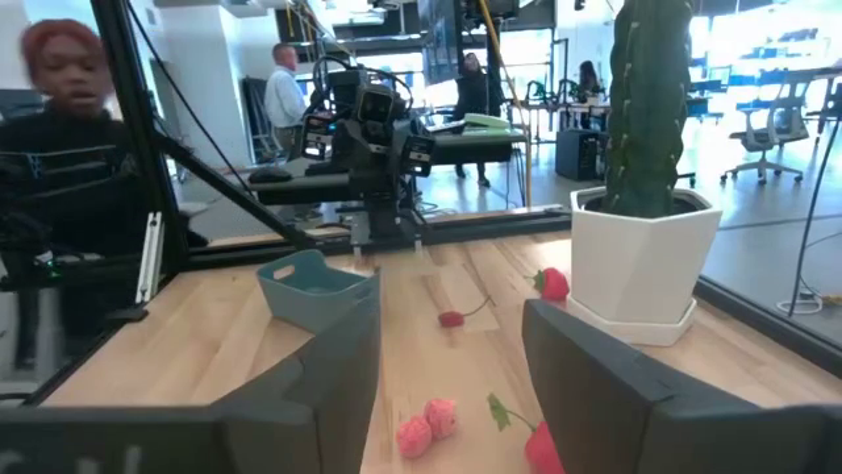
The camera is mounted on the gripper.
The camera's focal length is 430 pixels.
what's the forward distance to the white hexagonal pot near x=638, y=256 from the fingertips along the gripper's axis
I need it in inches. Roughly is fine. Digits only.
11
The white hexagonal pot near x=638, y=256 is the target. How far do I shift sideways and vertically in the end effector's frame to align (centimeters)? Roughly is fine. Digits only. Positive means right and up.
(19, -10)
